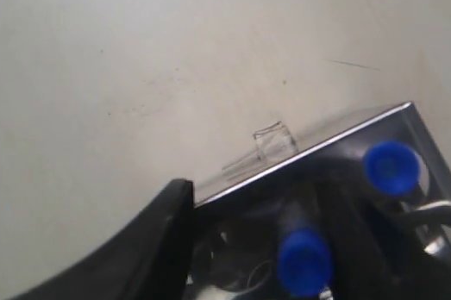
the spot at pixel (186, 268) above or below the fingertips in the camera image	below
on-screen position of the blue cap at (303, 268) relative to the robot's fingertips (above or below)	below
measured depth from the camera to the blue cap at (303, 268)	4 inches
